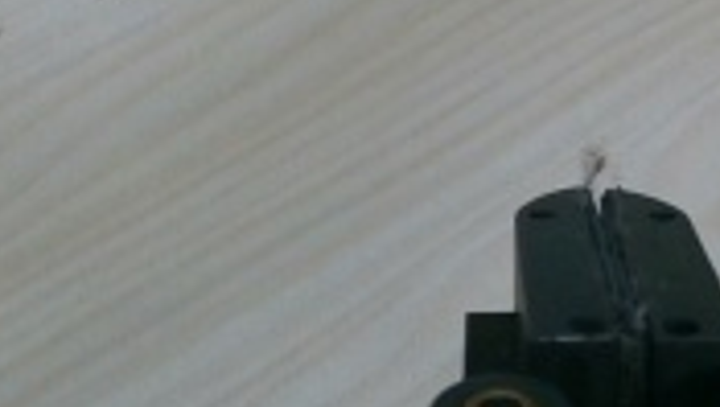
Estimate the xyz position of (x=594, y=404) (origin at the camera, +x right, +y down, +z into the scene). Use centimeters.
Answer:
(2.2, 1.9, 8.0)

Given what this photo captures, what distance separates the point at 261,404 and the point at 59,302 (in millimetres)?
55

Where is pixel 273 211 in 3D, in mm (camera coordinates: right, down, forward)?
(-20, 2, 232)

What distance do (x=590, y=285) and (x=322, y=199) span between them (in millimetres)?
146

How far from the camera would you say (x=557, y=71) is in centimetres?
24.0

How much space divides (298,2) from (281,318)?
9.3cm

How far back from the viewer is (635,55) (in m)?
0.24

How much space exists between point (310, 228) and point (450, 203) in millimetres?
35

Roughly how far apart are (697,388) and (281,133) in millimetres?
175

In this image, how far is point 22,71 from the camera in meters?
0.26

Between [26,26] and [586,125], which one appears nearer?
[586,125]

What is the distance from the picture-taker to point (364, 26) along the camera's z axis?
253mm

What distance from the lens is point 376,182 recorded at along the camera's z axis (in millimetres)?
232

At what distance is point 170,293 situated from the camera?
0.23 m

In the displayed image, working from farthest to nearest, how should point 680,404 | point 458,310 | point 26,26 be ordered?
1. point 26,26
2. point 458,310
3. point 680,404

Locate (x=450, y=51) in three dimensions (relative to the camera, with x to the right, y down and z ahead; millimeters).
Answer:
(26, -42, 246)

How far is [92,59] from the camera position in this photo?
25.6cm

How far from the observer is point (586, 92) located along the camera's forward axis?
0.24 metres

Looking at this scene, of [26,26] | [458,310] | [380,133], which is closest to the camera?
[458,310]

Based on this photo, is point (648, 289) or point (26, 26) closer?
point (648, 289)

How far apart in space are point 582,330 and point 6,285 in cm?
18.2

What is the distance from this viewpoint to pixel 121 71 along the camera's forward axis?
254 mm

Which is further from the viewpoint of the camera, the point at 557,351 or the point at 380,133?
the point at 380,133
